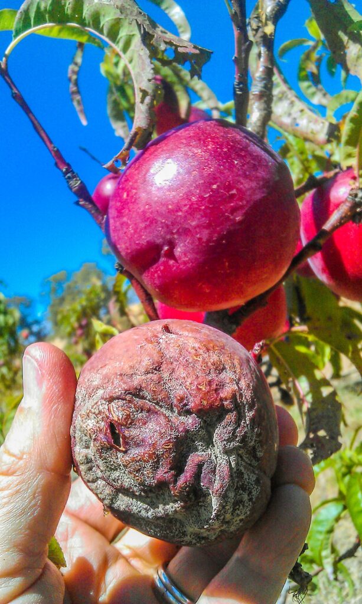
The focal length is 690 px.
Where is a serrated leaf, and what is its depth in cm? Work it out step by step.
Pixel: (310, 397)
Edges: (288, 334), (333, 452)
Apparent span = sqrt((333 - 288)^2 + (452 - 334)^2) = 126 px
Actual span ≈ 4.8 cm
Distance = focal length * actual span / apparent span = 690 * 4.8 / 126 = 26.3 cm
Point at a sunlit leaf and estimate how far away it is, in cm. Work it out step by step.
Pixel: (322, 528)
Edges: (312, 555), (335, 501)
Apparent span = sqrt((335 - 312)^2 + (555 - 501)^2) = 59 px
Actual span ≈ 3.1 cm
Distance = focal length * actual span / apparent span = 690 * 3.1 / 59 = 36.3 cm
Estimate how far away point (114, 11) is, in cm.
21.4
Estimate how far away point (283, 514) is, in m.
0.20
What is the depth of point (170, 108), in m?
0.28
